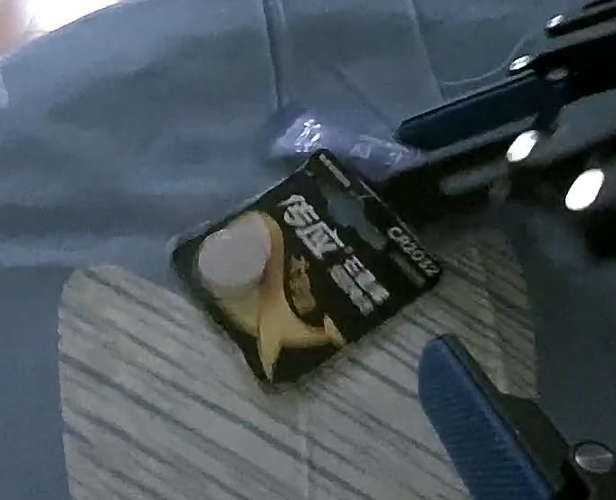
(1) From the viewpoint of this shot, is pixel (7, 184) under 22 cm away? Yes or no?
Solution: Yes.
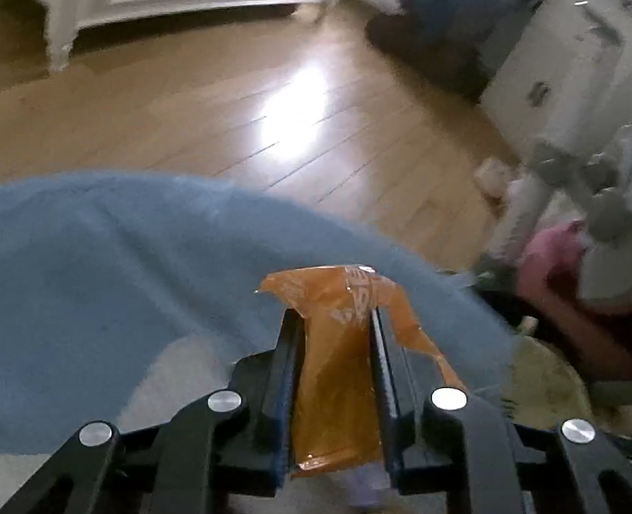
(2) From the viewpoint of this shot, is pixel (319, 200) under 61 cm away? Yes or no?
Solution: No.
